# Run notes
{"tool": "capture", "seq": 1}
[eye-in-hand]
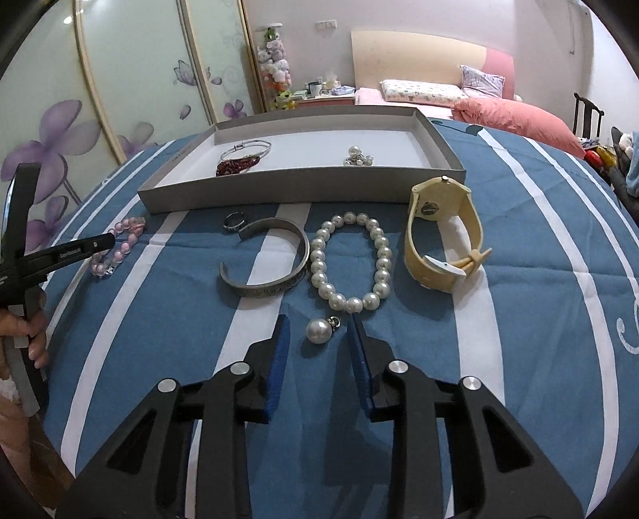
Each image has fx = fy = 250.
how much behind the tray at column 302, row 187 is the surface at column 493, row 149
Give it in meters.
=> 0.072
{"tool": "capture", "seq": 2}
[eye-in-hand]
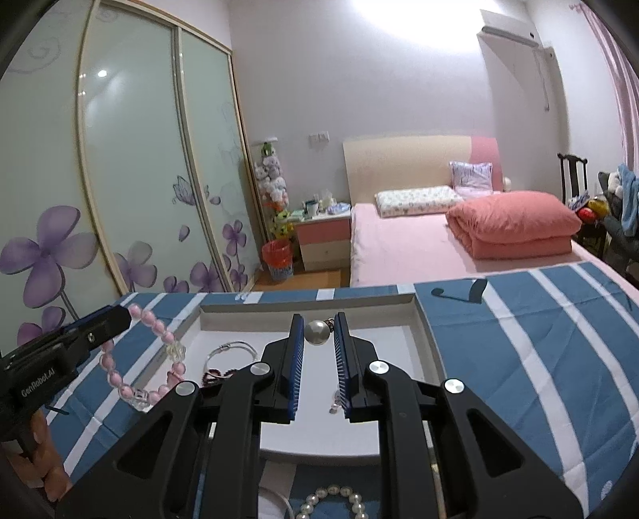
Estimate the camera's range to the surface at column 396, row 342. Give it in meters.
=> 0.271
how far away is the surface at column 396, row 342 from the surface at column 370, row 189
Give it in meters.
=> 1.927
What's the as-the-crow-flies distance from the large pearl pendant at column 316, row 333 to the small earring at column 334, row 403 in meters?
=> 0.137
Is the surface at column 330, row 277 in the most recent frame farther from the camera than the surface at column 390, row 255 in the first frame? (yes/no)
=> Yes.
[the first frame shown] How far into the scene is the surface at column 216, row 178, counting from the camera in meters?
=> 0.191
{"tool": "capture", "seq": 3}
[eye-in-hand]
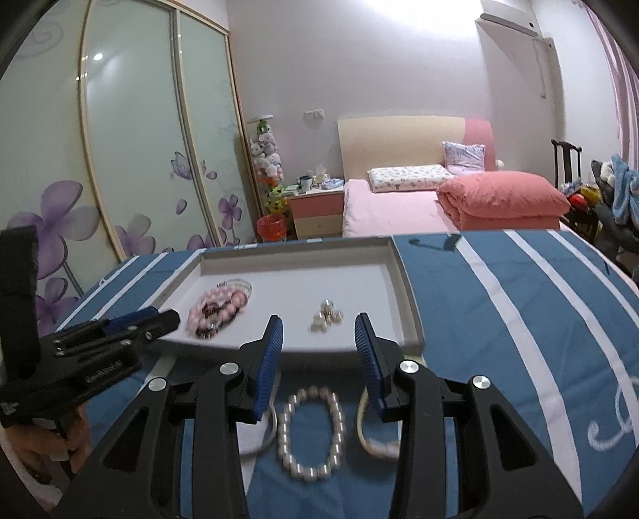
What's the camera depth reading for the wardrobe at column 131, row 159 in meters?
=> 0.885
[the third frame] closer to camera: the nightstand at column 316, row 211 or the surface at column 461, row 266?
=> surface at column 461, row 266
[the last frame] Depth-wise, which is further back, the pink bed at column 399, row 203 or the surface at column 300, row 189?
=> surface at column 300, row 189
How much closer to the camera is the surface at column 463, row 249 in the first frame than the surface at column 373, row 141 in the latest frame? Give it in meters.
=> 1.768
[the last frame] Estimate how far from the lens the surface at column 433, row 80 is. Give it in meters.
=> 1.600
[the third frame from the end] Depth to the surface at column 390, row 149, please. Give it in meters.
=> 0.259
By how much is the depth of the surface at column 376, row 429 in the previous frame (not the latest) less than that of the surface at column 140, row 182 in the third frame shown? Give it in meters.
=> 0.789
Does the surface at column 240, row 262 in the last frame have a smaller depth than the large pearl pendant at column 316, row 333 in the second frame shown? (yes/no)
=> No.
